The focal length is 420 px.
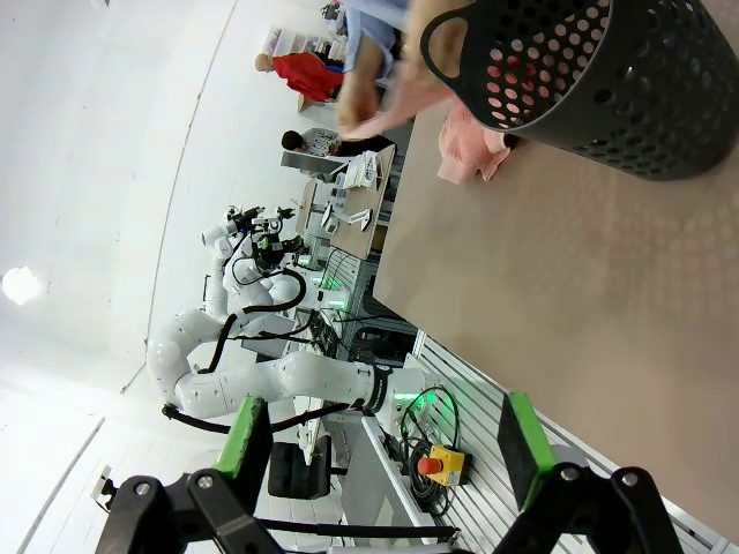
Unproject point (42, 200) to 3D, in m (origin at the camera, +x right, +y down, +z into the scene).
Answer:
(-3.496, -0.887, 3.392)

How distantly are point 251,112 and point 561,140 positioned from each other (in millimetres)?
4315

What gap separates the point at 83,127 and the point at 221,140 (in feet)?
5.123

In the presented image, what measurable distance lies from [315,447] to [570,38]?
2.656 meters

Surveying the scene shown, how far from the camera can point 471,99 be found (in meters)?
0.374

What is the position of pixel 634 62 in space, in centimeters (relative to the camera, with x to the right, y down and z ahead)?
(17.3, -14.6, 20.9)

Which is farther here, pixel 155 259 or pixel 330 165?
pixel 155 259

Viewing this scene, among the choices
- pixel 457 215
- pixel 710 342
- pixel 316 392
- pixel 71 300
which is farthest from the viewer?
pixel 71 300

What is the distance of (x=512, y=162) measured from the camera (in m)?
0.654

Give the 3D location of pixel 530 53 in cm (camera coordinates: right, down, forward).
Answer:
(17.4, -25.2, 38.7)

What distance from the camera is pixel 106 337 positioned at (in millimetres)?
3854

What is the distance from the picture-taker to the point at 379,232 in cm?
212.7

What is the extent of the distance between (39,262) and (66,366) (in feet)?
3.952

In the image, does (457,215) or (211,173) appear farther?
(211,173)

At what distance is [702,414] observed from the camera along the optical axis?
0.264 metres

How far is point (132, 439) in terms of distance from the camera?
101.31 inches

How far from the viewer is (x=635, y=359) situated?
13.94 inches

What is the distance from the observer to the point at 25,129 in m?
3.164

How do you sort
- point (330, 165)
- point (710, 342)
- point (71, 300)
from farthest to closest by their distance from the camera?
point (71, 300) → point (330, 165) → point (710, 342)

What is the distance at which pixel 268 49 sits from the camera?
154.04 inches

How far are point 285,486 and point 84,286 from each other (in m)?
3.016

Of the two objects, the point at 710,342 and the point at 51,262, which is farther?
the point at 51,262

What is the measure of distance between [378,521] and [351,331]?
1.257 m
